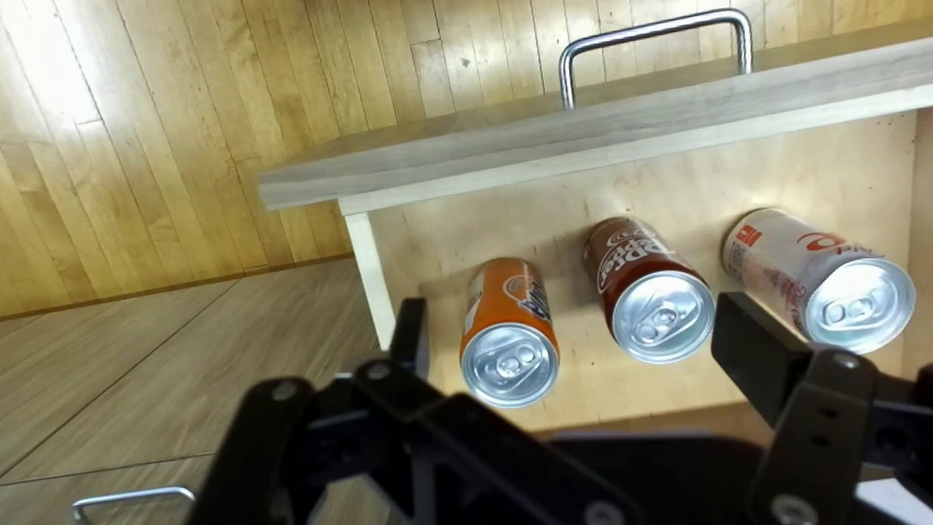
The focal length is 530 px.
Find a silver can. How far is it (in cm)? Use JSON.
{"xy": [820, 281], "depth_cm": 27.1}
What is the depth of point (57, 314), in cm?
109.4
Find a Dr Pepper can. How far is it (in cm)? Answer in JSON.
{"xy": [649, 292], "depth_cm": 28.0}
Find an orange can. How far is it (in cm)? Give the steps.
Position in the image: (508, 329)
Edge pixels: (462, 333), (553, 333)
Size in pixels = 553 − 462 = 91 px
True size ≈ 5.0 cm
Distance from the camera = focal length × true size / size in pixels = 530 × 5.0 / 91 = 29.1 cm
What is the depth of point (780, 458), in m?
0.082
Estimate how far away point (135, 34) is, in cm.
102.7
